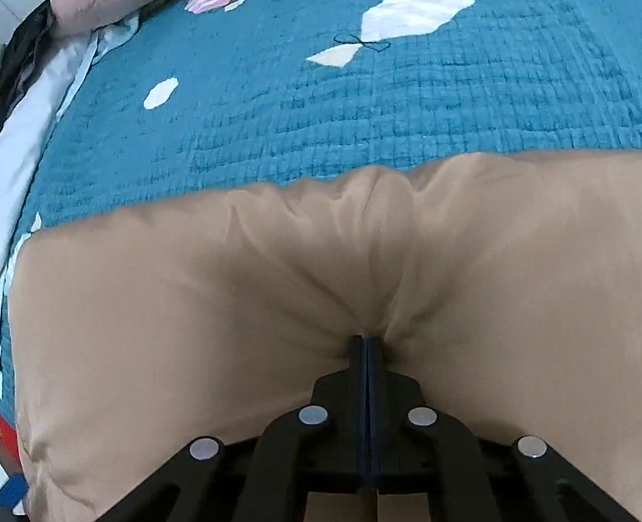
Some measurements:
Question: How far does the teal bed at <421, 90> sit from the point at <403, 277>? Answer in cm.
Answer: 11.3

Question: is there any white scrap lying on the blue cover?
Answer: Yes, a few white pieces are scattered on it.

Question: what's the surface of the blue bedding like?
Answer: It has a quilted, crinkled texture with stitched lines.

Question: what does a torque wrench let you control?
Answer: How tightly a fastener is turned

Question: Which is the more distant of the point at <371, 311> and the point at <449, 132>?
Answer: point at <449, 132>

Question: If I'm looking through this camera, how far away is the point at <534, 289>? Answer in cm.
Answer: 9.7

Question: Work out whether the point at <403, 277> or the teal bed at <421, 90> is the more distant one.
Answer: teal bed at <421, 90>

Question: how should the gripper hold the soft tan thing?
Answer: Pinch a fold gently, then lift slowly.

